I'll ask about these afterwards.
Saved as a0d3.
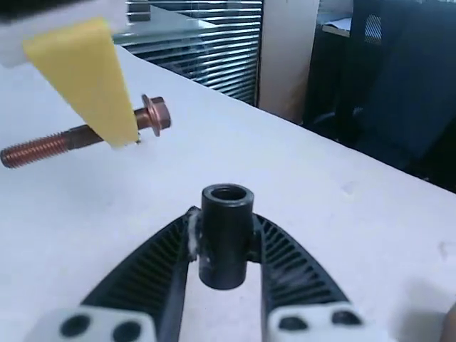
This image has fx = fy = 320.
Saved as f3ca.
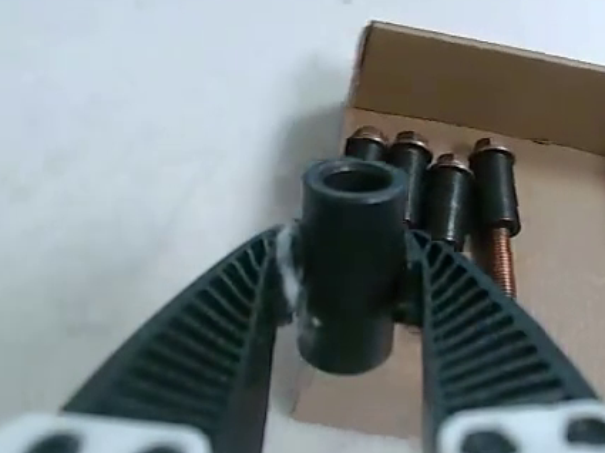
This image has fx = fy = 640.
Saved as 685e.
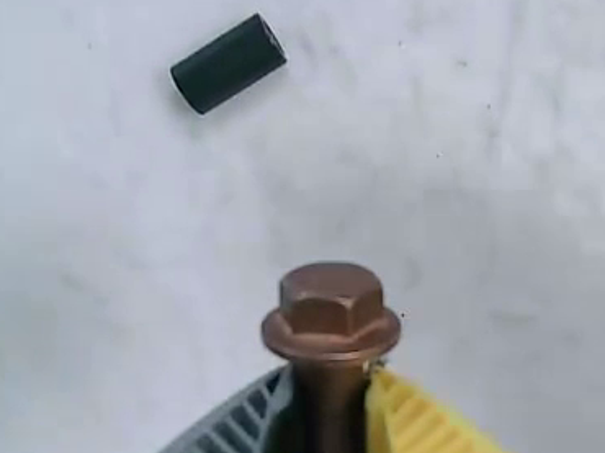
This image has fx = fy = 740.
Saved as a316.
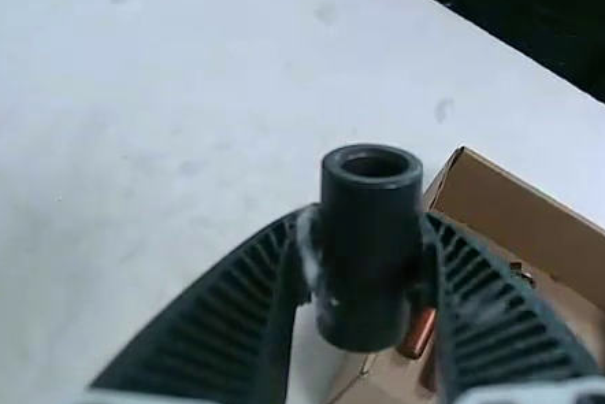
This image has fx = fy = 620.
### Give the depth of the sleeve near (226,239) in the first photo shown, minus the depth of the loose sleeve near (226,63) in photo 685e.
-13.3 centimeters.

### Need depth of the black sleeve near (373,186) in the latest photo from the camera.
11.4 centimeters.

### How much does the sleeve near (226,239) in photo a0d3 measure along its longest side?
4.2 centimeters.

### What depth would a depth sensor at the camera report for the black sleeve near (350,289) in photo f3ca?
12.0 centimeters.

